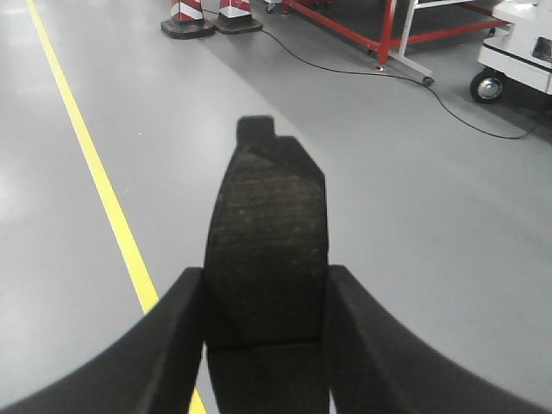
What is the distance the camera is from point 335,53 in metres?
3.064

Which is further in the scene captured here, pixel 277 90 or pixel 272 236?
pixel 277 90

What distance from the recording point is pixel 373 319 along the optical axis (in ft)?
0.293

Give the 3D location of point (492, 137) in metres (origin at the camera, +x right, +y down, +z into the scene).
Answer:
(1.170, -0.267, 2.198)

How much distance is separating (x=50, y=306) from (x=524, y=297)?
1.509m

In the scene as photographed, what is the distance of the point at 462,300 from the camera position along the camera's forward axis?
1377 millimetres

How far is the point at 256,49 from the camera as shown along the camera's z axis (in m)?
3.090

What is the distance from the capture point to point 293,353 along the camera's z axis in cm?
11.6

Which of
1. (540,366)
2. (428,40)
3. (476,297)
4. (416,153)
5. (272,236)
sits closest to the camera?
(272,236)

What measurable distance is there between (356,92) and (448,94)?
0.551 metres

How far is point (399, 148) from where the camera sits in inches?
82.36

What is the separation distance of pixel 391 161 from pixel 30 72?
2248 mm

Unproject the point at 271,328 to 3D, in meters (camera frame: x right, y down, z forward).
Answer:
(0.002, 0.037, 0.113)

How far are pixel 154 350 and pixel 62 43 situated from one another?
348.5 centimetres

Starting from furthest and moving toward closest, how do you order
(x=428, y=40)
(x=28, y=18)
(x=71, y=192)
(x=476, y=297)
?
(x=28, y=18) > (x=428, y=40) > (x=71, y=192) > (x=476, y=297)

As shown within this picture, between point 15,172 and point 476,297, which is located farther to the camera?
point 15,172

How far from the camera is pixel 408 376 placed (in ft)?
0.229

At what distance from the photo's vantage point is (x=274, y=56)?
2992 mm

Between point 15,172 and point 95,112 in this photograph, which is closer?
point 15,172

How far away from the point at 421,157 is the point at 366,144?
0.262 meters

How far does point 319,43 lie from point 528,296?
237.1cm

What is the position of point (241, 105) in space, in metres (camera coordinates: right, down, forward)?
(-0.137, -0.471, 2.388)

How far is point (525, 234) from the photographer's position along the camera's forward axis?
5.345 ft
